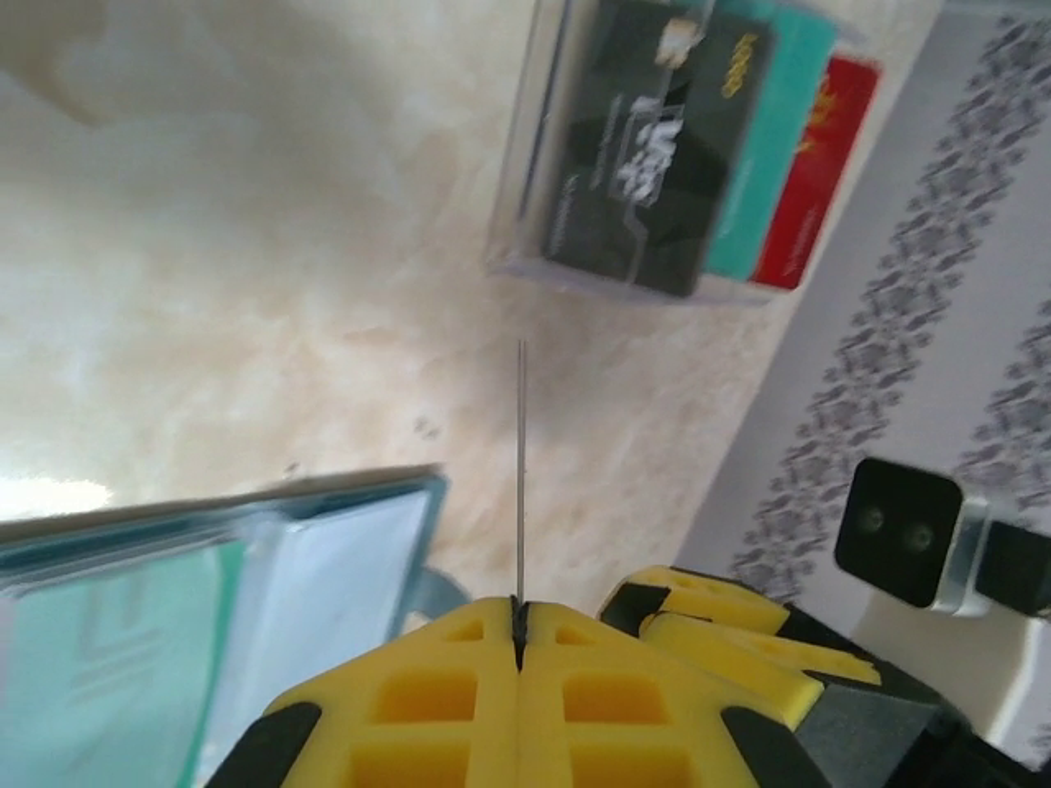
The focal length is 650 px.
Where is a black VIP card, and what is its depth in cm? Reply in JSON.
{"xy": [662, 110], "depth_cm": 20.4}
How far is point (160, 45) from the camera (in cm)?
12.0
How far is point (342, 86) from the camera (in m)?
0.153
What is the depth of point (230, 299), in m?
0.153
